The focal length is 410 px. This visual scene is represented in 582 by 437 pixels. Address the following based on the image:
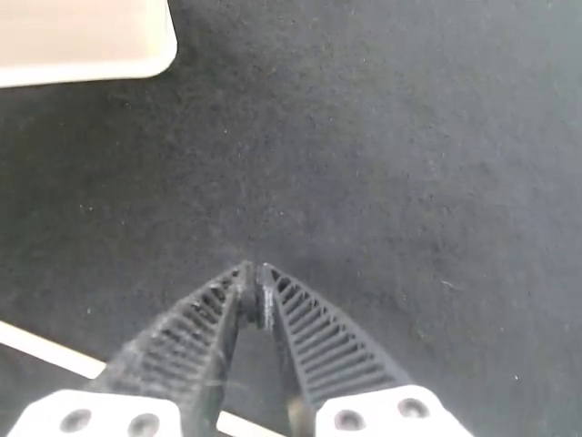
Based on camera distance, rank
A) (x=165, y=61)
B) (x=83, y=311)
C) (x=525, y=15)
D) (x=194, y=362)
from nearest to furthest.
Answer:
(x=194, y=362)
(x=83, y=311)
(x=165, y=61)
(x=525, y=15)

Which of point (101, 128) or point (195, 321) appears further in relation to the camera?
point (101, 128)

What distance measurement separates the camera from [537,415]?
0.174m

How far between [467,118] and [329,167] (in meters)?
0.084

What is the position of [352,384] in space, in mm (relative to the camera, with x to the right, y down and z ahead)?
(14, 36, 86)

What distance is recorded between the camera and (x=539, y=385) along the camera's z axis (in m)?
0.179

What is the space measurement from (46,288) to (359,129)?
0.151 meters

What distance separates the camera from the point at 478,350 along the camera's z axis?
0.179 m

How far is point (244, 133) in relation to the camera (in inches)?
7.50

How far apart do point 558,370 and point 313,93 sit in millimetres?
169

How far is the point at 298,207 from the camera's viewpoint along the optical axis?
18.4cm

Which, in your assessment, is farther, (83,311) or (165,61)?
(165,61)

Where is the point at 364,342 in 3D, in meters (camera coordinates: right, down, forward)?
(0.018, 0.030, 0.096)

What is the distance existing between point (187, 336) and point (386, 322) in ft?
0.342

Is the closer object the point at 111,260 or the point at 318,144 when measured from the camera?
the point at 111,260

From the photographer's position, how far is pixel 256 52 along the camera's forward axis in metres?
0.207

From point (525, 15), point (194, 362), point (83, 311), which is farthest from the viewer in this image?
point (525, 15)

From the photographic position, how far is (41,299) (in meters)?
0.153

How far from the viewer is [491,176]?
209mm

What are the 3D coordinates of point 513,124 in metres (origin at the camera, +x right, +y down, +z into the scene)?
(0.122, -0.047, 0.223)

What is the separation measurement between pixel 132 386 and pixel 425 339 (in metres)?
0.131

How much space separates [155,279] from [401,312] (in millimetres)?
103

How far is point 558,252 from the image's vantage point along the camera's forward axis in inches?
7.96
